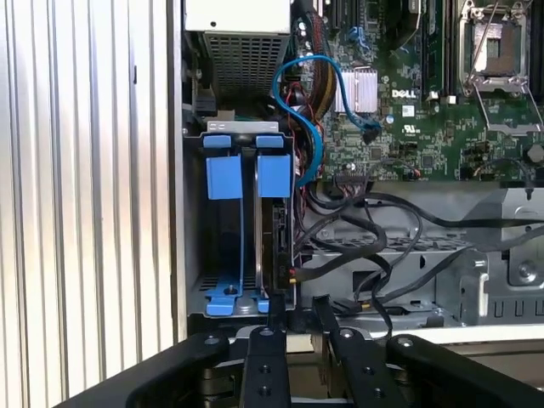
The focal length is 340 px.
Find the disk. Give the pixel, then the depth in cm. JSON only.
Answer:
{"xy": [277, 229], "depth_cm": 21.6}

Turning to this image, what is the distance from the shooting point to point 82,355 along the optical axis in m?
0.346

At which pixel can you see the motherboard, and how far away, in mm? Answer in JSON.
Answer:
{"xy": [425, 94], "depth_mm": 350}

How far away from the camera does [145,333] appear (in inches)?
13.92

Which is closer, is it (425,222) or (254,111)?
(254,111)

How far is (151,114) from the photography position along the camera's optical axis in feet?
1.146

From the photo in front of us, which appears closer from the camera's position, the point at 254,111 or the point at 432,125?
the point at 254,111

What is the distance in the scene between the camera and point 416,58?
1.159ft

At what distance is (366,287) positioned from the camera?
0.898 feet

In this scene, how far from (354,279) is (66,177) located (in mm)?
297

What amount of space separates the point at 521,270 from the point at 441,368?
0.258 m

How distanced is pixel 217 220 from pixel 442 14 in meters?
0.307

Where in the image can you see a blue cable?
(317,151)

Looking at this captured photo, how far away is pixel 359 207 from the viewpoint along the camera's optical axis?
359 millimetres

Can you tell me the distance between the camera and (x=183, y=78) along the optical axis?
216 mm

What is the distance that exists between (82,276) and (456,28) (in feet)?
1.531

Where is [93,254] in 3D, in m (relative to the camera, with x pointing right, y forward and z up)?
(-0.183, 0.345, -0.048)

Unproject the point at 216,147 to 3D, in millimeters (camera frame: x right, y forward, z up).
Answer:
(-34, 208, 38)

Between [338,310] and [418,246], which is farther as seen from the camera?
[418,246]

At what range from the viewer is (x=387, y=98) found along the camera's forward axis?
35.3cm
